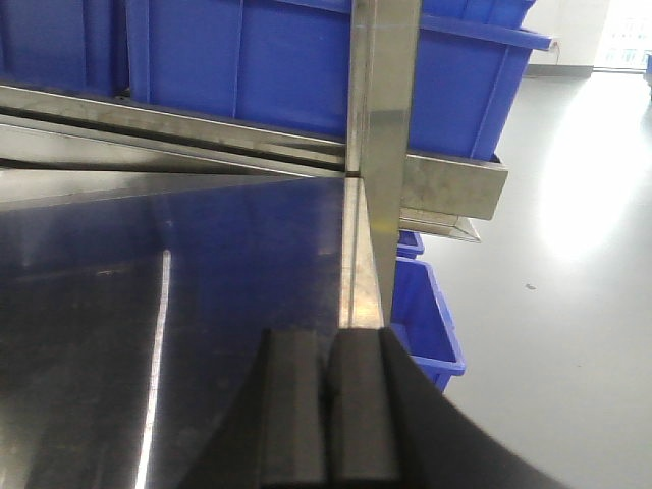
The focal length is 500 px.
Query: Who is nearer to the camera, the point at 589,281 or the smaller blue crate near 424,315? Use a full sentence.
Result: When the point at 589,281 and the smaller blue crate near 424,315 are compared by distance to the camera, the closer is the smaller blue crate near 424,315.
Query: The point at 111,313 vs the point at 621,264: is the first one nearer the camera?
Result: yes
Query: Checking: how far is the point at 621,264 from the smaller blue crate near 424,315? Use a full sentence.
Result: A straight line from the point at 621,264 to the smaller blue crate near 424,315 would be 1.46 metres long.
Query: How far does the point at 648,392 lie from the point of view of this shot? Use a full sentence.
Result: The distance from the camera to the point at 648,392 is 1.50 metres.
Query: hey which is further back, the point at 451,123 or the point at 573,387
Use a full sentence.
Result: Comparing the point at 451,123 with the point at 573,387, the object at greater depth is the point at 573,387.
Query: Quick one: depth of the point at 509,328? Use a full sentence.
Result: The distance between the lens and the point at 509,328 is 1.73 metres.
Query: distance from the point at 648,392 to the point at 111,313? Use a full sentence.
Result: The vector from the point at 648,392 to the point at 111,313 has a length of 1.66 metres.
